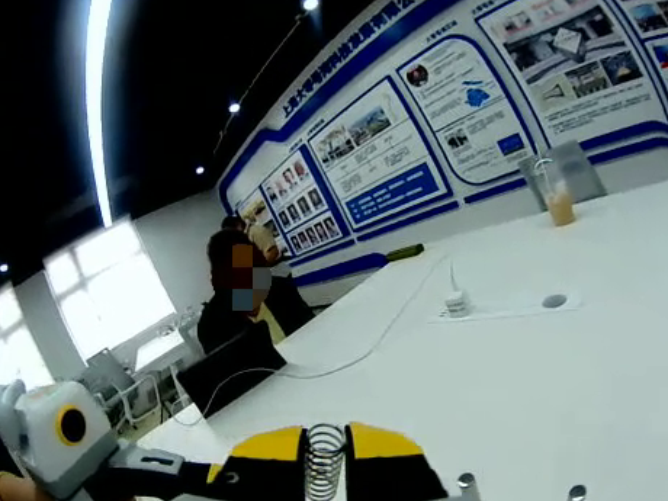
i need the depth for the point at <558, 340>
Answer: 0.9 ft
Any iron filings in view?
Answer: no
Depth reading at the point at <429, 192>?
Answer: 7.8 ft
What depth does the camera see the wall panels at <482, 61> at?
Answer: 5.2 ft
